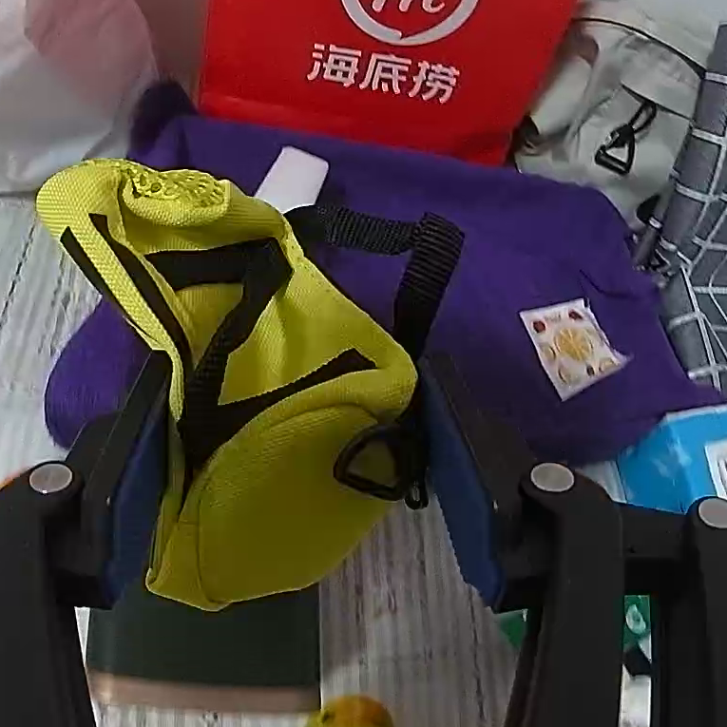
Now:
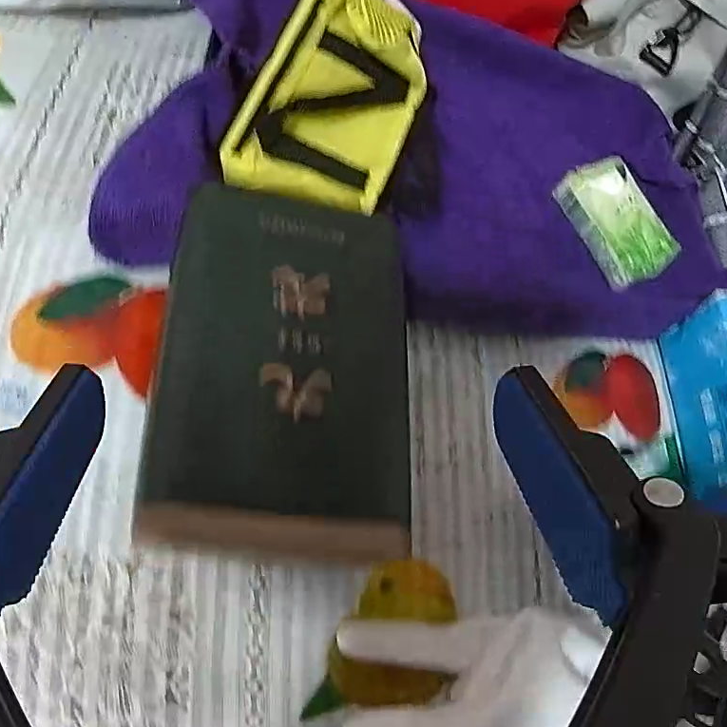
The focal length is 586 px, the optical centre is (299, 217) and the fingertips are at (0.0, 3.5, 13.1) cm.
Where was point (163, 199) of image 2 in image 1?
[103, 392]
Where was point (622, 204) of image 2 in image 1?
[572, 326]
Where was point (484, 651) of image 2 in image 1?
out of view
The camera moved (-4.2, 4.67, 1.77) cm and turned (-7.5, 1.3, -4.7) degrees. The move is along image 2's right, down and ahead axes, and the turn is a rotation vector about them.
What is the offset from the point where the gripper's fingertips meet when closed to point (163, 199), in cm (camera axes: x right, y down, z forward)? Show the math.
Same point in image 1: (103, 392)
Lens distortion: too large to triangulate
Depth by eye ≈ 22.1 cm
Right of the camera = (x - centre x) * depth / focal length = (163 - 299) * 22.1 / 586 = -5.1 cm
Down from the camera = (y - centre y) * depth / focal length = (199 - 217) * 22.1 / 586 = -0.7 cm
Offset = (right, down, depth) - fingertips = (-5.1, -0.7, 22.1) - (0.0, 3.5, 13.1) = (-5.1, -4.2, 9.0) cm
Between the fingers? no
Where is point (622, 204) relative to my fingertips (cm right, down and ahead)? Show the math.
Same point in image 1: (572, 326)
Lens distortion: too large to triangulate
Depth by eye ≈ 31.1 cm
Right of the camera ≈ 19.3 cm
Down from the camera ≈ -0.8 cm
Offset = (right, down, depth) - fingertips = (19.3, -0.8, 31.1) - (0.0, 3.5, 13.1) = (19.3, -4.3, 18.0) cm
Between the fingers? no
